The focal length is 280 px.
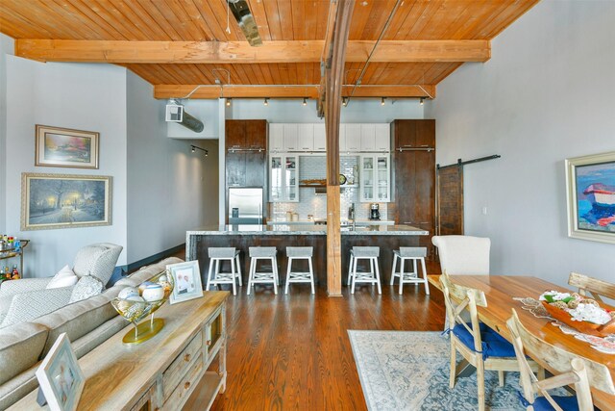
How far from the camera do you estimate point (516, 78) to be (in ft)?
12.2

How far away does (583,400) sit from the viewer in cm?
95

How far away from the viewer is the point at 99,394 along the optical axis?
929 mm

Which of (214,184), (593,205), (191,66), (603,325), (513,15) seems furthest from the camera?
(214,184)

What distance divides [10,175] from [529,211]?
281 inches

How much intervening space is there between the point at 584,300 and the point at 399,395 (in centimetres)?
132

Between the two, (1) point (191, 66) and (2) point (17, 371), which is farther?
(1) point (191, 66)

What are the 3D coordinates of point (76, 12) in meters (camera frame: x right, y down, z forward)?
(-2.89, -2.42, 3.48)

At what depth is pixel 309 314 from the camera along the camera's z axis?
3.41m

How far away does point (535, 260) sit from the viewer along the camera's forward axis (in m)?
3.42

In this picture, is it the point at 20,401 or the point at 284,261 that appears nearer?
the point at 20,401

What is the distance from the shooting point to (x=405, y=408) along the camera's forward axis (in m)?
1.87

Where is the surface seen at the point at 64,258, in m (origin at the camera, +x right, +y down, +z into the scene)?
(-3.92, 0.85, 4.49)

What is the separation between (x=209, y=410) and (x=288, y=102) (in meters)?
6.26

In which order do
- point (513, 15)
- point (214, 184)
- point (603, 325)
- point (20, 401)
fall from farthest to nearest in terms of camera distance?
point (214, 184)
point (513, 15)
point (603, 325)
point (20, 401)

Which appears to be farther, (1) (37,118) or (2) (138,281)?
(1) (37,118)

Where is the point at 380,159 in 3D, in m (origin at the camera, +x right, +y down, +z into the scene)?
(1.67, -1.06, 6.39)

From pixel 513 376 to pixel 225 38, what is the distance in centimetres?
516

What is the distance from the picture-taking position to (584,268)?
2.80 metres

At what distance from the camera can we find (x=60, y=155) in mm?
4445

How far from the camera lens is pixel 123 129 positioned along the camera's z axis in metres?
4.96

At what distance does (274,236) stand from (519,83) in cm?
403

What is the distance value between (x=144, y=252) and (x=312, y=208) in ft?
12.2
